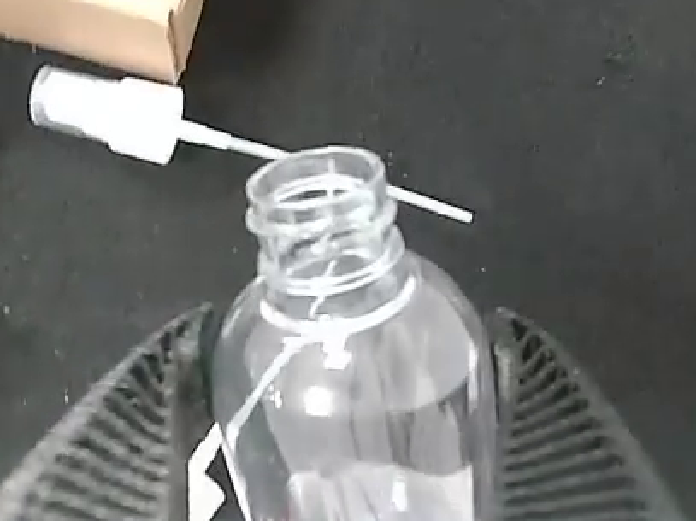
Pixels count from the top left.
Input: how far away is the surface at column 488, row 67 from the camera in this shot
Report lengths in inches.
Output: 10in
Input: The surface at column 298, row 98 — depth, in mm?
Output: 255mm
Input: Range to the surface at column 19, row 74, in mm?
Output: 242mm
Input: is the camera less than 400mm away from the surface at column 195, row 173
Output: yes
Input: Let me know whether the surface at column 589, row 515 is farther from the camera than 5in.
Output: no
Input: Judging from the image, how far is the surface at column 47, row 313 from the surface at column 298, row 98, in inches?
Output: 4in
